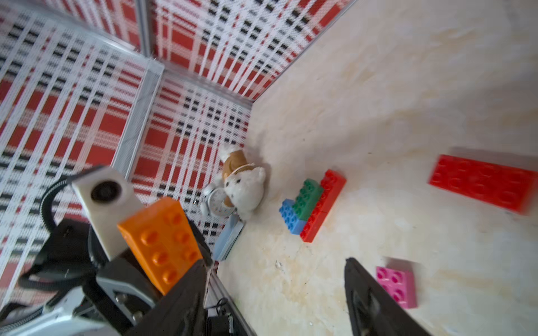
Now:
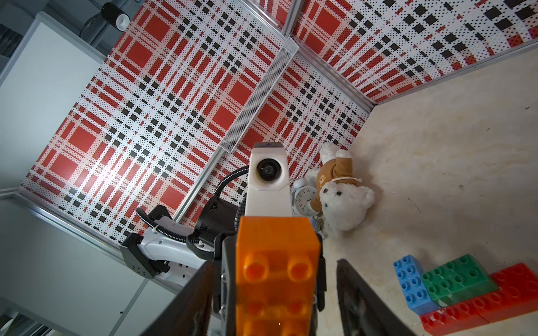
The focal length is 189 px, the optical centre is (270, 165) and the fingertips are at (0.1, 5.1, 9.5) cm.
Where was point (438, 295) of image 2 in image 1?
[301, 213]
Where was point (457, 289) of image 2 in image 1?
[307, 202]
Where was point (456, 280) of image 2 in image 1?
[305, 197]
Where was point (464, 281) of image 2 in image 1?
[308, 195]
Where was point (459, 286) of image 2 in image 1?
[307, 199]
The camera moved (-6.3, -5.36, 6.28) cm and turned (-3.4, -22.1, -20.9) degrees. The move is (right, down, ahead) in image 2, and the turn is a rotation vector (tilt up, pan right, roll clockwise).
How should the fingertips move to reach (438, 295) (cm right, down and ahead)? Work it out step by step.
In image 1: (301, 213)
Lens distortion: small
Corrected for the turn = (301, 213) rotated by (3.4, 22.1, 20.9) degrees = (361, 230)
Parallax in x = 361 - 438 = -77 px
Pixels from centre = 361 - 270 = 91 px
Depth = (focal length * move right - pixels from centre * move ahead) / parallax = (189 * (-6.3) - 91 * 6.28) / (-77) = (-1190.7 - 571.48) / (-77) = -1762.18 / (-77) = 22.9 cm
Right of the camera ≈ 20.5 cm
Down from the camera ≈ 14.8 cm
From the fingertips = (right, down, depth) - fingertips = (20.5, 14.8, 22.9) - (0.1, 5.1, 9.5) = (20.4, 9.7, 13.4) cm
Between the fingers? no
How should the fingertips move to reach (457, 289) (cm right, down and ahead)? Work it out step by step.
In image 1: (307, 202)
Lens distortion: small
Corrected for the turn = (307, 202) rotated by (3.4, 22.1, 20.9) degrees = (373, 222)
Parallax in x = 373 - 457 = -84 px
Pixels from centre = 373 - 270 = 103 px
Depth = (focal length * move right - pixels from centre * move ahead) / parallax = (189 * (-6.3) - 103 * 6.28) / (-84) = (-1190.7 - 646.84) / (-84) = -1837.54 / (-84) = 21.9 cm
Right of the camera ≈ 21.8 cm
Down from the camera ≈ 13.5 cm
From the fingertips = (right, down, depth) - fingertips = (21.8, 13.5, 21.9) - (0.1, 5.1, 9.5) = (21.7, 8.4, 12.4) cm
Between the fingers? no
